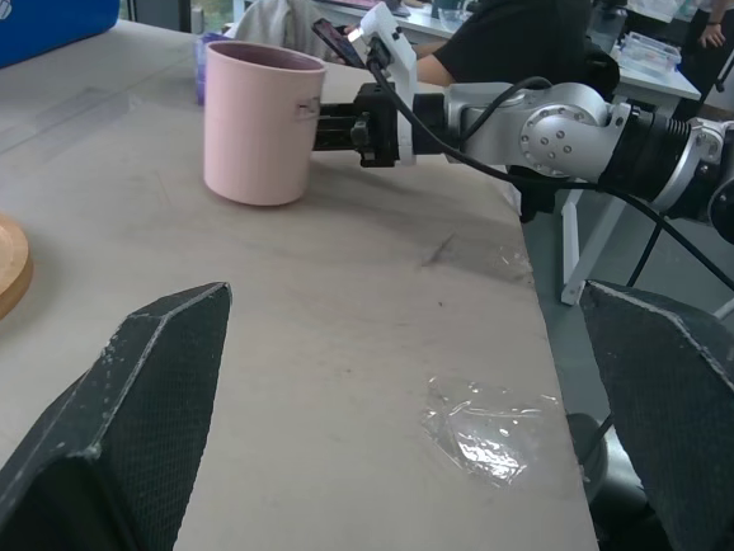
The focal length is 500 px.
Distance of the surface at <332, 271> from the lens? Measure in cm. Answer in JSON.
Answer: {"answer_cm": 30.5}
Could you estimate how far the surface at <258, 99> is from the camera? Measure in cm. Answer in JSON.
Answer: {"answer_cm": 30.3}
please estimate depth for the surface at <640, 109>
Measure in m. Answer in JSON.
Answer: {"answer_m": 0.331}
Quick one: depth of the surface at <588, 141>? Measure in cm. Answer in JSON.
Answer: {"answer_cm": 33.1}
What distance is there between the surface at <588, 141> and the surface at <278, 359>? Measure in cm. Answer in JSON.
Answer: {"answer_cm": 24.6}
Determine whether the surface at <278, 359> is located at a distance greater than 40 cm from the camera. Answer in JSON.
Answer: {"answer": false}
